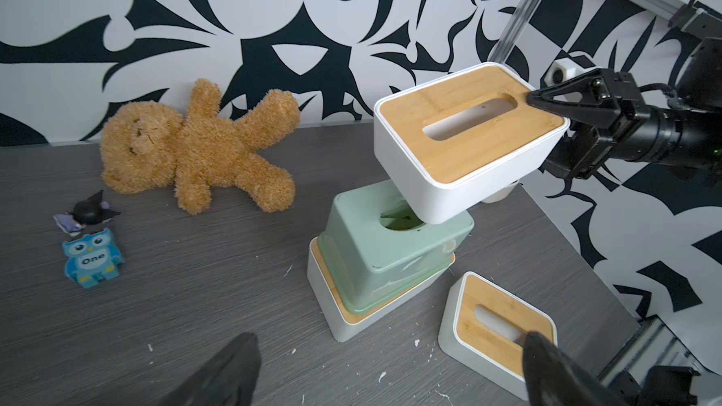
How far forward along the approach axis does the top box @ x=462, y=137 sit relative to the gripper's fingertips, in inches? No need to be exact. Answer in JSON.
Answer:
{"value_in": 7}
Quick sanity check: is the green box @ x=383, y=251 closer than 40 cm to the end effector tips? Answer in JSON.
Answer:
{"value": true}
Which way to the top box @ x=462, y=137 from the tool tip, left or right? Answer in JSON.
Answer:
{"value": "right"}
